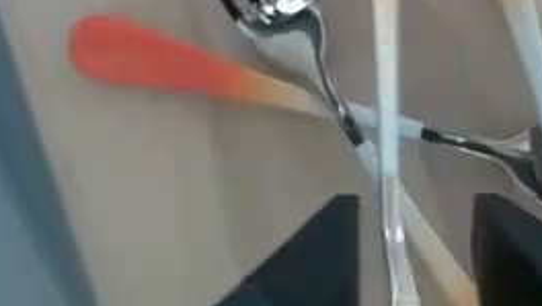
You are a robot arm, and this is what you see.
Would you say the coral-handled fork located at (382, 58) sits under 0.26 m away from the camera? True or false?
True.
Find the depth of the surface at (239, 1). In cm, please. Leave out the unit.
18.1
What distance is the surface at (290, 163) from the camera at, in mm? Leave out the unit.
182
